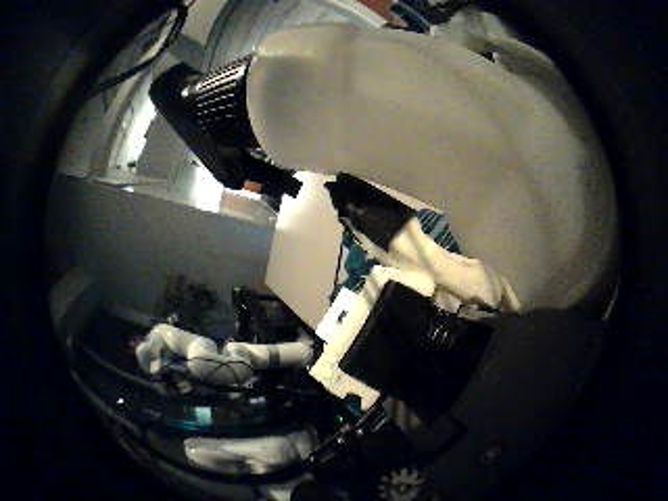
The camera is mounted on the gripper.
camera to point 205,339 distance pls 37 cm.
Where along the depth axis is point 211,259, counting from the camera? 157 cm.
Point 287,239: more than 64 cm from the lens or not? Yes.
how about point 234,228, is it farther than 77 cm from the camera Yes.
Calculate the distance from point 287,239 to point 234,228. 114 cm.
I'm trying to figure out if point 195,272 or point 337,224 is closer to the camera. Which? Point 337,224.
